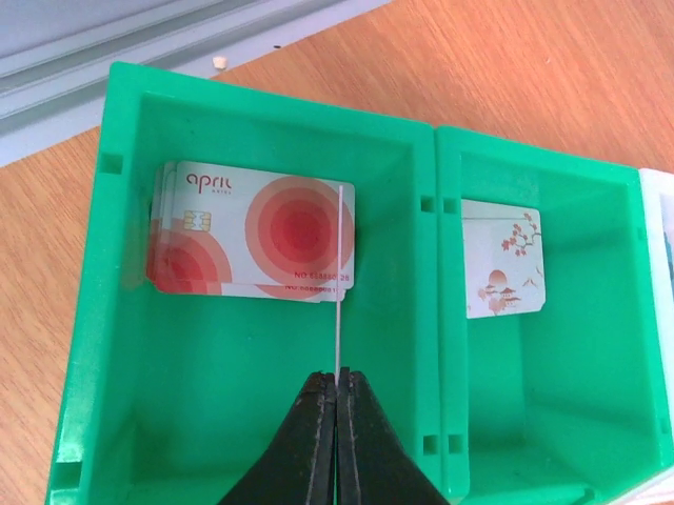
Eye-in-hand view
Which is closer: the point at (634, 132), the point at (263, 68)? Return JSON.
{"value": "point at (263, 68)"}
What depth would a depth sensor at the camera report for the point at (216, 142) in mm? Roughly is fine. Return JSON.
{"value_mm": 167}
how much further is the point at (551, 100) than the point at (207, 397) from the cam
(in mm) Roughly is fine. Return JSON.
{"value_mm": 114}
